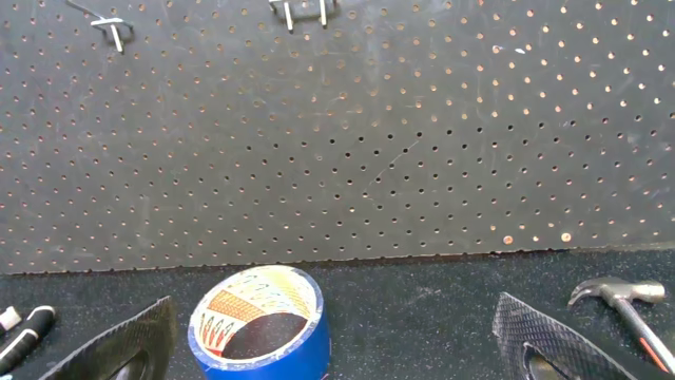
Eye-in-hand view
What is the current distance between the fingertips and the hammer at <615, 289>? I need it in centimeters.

27.3 cm.

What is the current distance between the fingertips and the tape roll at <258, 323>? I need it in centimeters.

21.2 cm.

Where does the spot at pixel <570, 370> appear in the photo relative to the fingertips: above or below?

Below.

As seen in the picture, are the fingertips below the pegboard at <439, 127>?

Yes.

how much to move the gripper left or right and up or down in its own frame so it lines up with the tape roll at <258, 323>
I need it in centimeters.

Left by 6.6 cm / down by 15.7 cm.

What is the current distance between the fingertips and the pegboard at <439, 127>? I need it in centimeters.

23.5 cm.

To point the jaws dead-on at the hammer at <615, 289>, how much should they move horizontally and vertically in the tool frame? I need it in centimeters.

Right by 21.2 cm / down by 11.6 cm.

